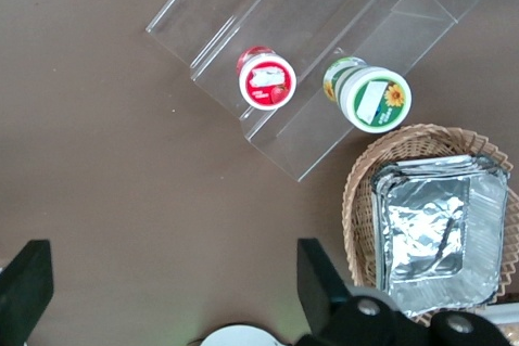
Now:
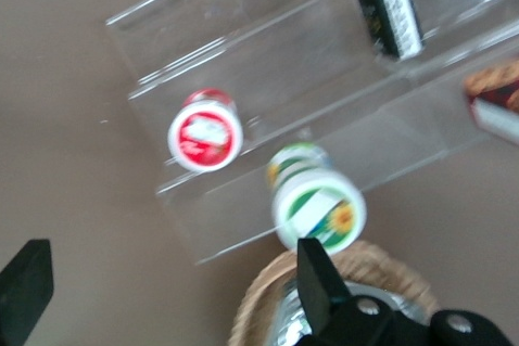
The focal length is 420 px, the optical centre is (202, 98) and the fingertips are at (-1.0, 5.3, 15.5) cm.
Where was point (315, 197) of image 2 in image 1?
[368, 88]
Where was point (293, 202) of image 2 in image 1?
[354, 98]
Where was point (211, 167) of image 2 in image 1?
[281, 102]
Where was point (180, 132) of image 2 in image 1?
[248, 86]
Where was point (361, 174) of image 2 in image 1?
[395, 63]
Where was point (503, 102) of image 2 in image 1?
out of view
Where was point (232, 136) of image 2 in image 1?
[288, 73]
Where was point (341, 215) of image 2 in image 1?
[393, 93]
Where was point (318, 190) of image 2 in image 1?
[368, 82]
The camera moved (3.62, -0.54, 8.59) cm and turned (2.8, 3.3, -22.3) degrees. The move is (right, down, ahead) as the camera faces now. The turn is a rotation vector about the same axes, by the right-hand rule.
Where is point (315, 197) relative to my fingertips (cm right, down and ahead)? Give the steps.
Match in image 1: (368, 88)
Lens distortion: small
Corrected for the turn = (368, 88) rotated by (-2.8, -3.3, 22.3) degrees = (329, 166)
Disparity in y = 166 - 197 = -31 px
Pixels from centre = 166 - 98 = 68 px
Depth = (focal length × move down - pixels from centre × move ahead) / disparity = (420 × (-0.54) - 68 × 8.59) / (-31) = (-226.8 - 584.12) / (-31) = -810.92 / (-31) = 26.2 cm
Right of the camera = (x - centre x) × depth / focal length = (315 - 202) × 26.2 / 420 = 7.0 cm
Down from the camera = (y - centre y) × depth / focal length = (197 - 98) × 26.2 / 420 = 6.2 cm
Offset = (right, down, depth) - fingertips = (7.0, 6.2, 26.2) - (-1.0, 5.3, 15.5) = (8.0, 0.9, 10.7) cm
Between the fingers? no
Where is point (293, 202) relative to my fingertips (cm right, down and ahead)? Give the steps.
Match in image 1: (354, 98)
Lens distortion: small
Corrected for the turn = (354, 98) rotated by (-2.8, -3.3, 22.3) degrees = (313, 170)
Disparity in y = 170 - 202 = -32 px
Pixels from centre = 170 - 98 = 72 px
Depth = (focal length × move down - pixels from centre × move ahead) / disparity = (420 × (-0.54) - 72 × 8.59) / (-32) = (-226.8 - 618.48) / (-32) = -845.28 / (-32) = 26.4 cm
Right of the camera = (x - centre x) × depth / focal length = (293 - 202) × 26.4 / 420 = 5.7 cm
Down from the camera = (y - centre y) × depth / focal length = (202 - 98) × 26.4 / 420 = 6.5 cm
Offset = (right, down, depth) - fingertips = (5.7, 6.5, 26.4) - (-1.0, 5.3, 15.5) = (6.7, 1.2, 10.9) cm
Between the fingers? no
